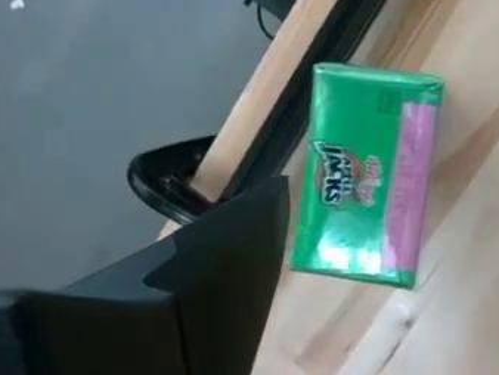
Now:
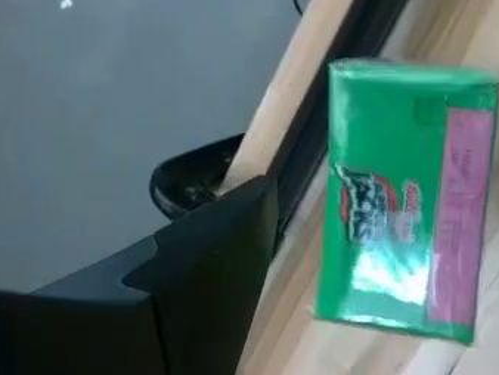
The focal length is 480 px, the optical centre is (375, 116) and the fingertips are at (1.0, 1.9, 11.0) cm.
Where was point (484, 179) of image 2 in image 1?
[428, 157]
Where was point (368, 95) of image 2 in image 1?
[343, 88]
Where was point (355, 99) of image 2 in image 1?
[332, 90]
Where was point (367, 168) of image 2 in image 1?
[339, 145]
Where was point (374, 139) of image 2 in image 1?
[345, 122]
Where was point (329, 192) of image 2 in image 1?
[308, 162]
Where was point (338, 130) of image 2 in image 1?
[318, 114]
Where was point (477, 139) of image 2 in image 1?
[424, 125]
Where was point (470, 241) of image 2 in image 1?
[416, 204]
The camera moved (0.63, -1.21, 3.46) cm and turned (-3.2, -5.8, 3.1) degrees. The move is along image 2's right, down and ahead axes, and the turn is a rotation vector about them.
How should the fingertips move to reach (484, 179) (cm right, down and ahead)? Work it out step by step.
Match in image 1: (428, 157)
Lens distortion: small
Corrected for the turn = (428, 157) rotated by (3.2, 5.8, -3.1) degrees = (479, 126)
Disparity in y = 126 - 179 = -53 px
Pixels from centre = 126 - 116 = 10 px
Depth = (focal length * move down - pixels from centre * move ahead) / disparity = (480 * (-1.21) - 10 * 3.46) / (-53) = (-580.8 - 34.6) / (-53) = -615.4 / (-53) = 11.6 cm
Right of the camera = (x - centre x) * depth / focal length = (484 - 375) * 11.6 / 480 = 2.6 cm
Down from the camera = (y - centre y) * depth / focal length = (179 - 116) * 11.6 / 480 = 1.5 cm
Offset = (right, down, depth) - fingertips = (2.6, 1.5, 11.6) - (1.0, 1.9, 11.0) = (1.6, -0.4, 0.6) cm
Is that point where the fingertips would close? maybe
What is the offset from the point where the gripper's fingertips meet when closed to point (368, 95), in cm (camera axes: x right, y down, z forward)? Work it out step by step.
Match in image 1: (343, 88)
Lens distortion: small
Corrected for the turn = (343, 88) rotated by (3.2, 5.8, -3.1) degrees = (389, 62)
Disparity in y = 62 - 95 = -33 px
Pixels from centre = 62 - 116 = -54 px
Depth = (focal length * move down - pixels from centre * move ahead) / disparity = (480 * (-1.21) - (-54) * 3.46) / (-33) = (-580.8 - (-186.84)) / (-33) = -393.96 / (-33) = 11.9 cm
Right of the camera = (x - centre x) * depth / focal length = (368 - 375) * 11.9 / 480 = -0.2 cm
Down from the camera = (y - centre y) * depth / focal length = (95 - 116) * 11.9 / 480 = -0.5 cm
Offset = (right, down, depth) - fingertips = (-0.2, -0.5, 11.9) - (1.0, 1.9, 11.0) = (-1.2, -2.4, 0.9) cm
Is that point where the fingertips would close? no
